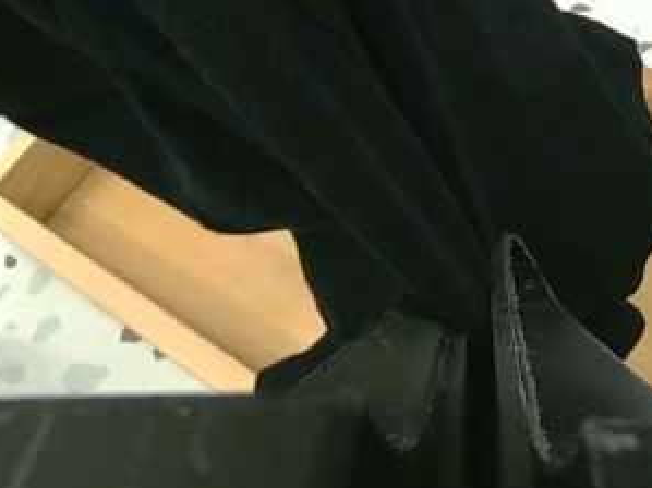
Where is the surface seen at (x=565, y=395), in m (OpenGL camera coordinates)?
(0.022, -0.014, -0.078)

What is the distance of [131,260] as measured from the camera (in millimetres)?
539

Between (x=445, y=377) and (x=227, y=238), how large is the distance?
0.433 metres

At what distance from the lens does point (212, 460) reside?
0.035m

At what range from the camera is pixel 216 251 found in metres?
0.514

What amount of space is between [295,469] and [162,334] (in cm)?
41.3

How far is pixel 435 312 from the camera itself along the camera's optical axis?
0.104 m

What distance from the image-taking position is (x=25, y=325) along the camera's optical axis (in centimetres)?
55.7

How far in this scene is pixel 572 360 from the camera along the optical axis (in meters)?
0.087

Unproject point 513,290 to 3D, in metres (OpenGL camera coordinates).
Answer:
(0.024, -0.006, -0.110)

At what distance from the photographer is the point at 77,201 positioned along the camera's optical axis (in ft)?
1.913

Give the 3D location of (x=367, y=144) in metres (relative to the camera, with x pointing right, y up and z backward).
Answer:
(0.005, 0.012, -0.105)

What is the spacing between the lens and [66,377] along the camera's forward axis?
524 millimetres

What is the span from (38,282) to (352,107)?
49.9 centimetres

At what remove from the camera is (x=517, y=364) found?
88mm

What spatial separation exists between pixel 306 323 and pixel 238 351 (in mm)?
39

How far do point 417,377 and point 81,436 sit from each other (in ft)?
0.171
